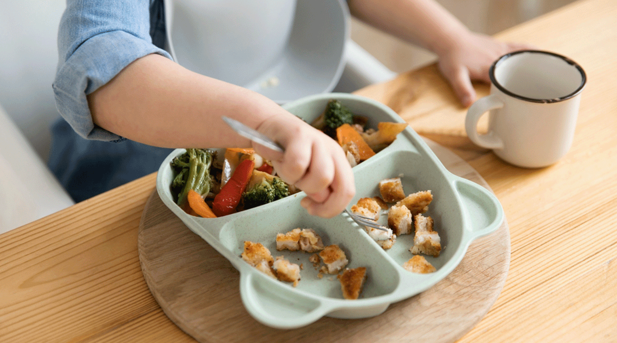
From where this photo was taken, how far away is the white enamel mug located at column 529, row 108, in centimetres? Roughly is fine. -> Roughly 52 centimetres.
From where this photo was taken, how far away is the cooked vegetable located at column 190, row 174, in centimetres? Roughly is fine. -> Roughly 50 centimetres.
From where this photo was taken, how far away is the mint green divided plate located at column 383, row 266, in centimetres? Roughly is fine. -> Roughly 45 centimetres.
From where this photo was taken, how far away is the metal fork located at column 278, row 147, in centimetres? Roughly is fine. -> Roughly 41 centimetres.
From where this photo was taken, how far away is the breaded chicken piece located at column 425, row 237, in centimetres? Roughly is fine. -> Roughly 47 centimetres.
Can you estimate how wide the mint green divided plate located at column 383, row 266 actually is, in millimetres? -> 206 millimetres or so.
